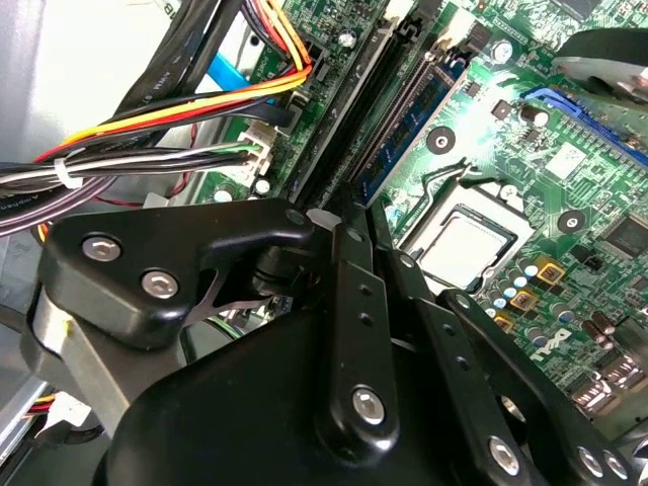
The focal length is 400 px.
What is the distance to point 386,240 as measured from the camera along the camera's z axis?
14.0 centimetres

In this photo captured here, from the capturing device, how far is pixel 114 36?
0.17 metres

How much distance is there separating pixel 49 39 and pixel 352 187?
14.5cm

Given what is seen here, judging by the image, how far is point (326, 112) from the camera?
15.7 centimetres

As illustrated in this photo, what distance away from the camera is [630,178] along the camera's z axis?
17.4 centimetres

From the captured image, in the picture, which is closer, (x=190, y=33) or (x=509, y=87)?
(x=190, y=33)

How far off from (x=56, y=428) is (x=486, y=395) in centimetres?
18.4

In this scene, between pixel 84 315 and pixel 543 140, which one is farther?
pixel 543 140

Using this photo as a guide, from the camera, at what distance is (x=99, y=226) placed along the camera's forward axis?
0.259ft

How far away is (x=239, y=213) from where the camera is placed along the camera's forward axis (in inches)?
4.19

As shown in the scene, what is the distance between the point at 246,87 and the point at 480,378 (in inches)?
3.94

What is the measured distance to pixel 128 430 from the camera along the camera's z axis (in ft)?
0.18

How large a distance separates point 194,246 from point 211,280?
14 millimetres

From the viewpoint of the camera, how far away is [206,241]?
9.1cm

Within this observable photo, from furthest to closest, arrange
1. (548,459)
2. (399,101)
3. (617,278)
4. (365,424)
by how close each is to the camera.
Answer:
(617,278) > (399,101) > (548,459) > (365,424)

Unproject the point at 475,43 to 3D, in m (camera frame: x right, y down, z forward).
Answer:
(0.051, -0.066, 0.133)

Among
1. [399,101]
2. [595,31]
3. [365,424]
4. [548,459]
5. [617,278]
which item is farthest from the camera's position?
[617,278]

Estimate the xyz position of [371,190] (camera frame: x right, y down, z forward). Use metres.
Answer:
(0.020, -0.020, 0.164)

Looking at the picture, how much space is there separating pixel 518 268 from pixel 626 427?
8.5 cm

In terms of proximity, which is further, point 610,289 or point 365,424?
point 610,289

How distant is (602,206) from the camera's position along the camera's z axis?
0.18 metres

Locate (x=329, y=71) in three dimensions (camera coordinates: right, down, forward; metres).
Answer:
(0.003, -0.065, 0.154)

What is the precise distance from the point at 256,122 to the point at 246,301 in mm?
73
